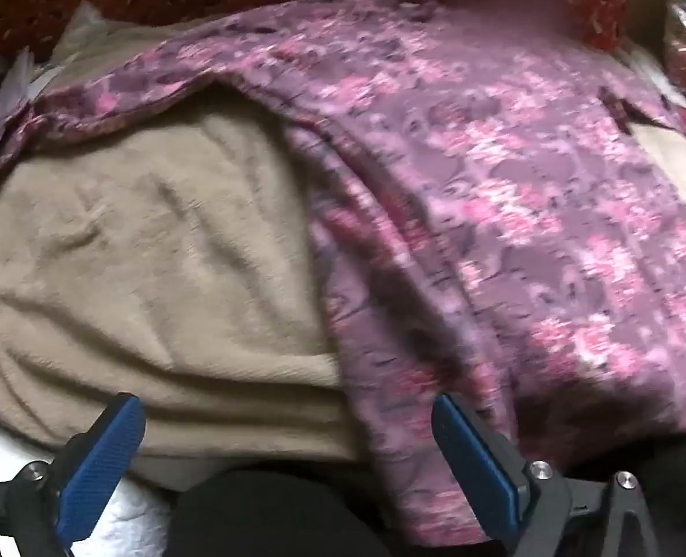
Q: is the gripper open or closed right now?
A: the gripper is open, with its two fingers spread apart.
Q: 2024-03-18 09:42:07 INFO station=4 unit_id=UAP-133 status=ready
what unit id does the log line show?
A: the unit id is UAP-133.
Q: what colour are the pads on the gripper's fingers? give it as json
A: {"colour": "blue"}
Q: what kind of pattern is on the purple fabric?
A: pink flowers
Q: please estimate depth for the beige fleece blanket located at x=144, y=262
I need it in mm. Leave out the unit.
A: 178
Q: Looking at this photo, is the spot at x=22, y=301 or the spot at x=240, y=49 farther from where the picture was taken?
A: spot at x=240, y=49
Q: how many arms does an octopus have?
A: eight arms
